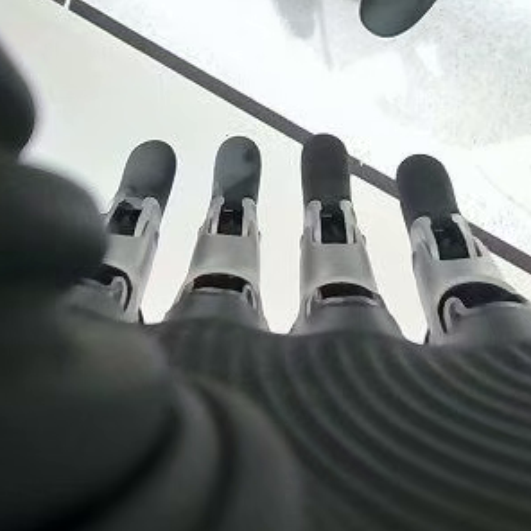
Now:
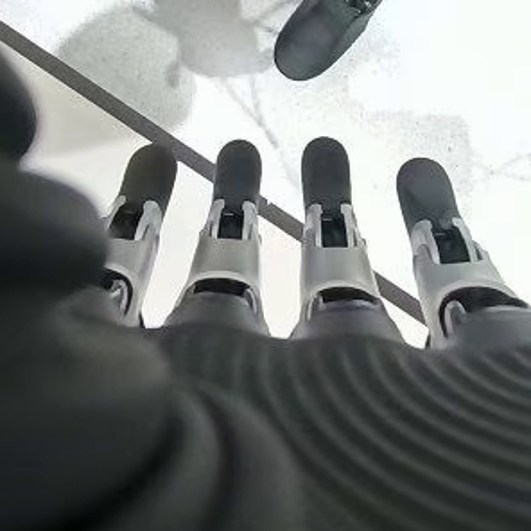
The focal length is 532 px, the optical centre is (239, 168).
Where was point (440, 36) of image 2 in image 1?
out of view
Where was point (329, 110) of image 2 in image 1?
[421, 64]
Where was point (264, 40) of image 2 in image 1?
out of view
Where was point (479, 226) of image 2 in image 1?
out of view
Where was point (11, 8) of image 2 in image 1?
out of view
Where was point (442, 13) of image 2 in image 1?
out of view
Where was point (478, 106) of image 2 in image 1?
out of view
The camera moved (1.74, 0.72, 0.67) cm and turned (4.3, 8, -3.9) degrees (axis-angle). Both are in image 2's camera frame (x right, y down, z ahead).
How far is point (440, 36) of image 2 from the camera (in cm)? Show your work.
Same point in image 1: out of view, so can't triangulate
Estimated depth ~ 51.5 cm
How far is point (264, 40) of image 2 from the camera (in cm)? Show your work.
Same point in image 1: out of view, so can't triangulate
Estimated depth ~ 55.1 cm
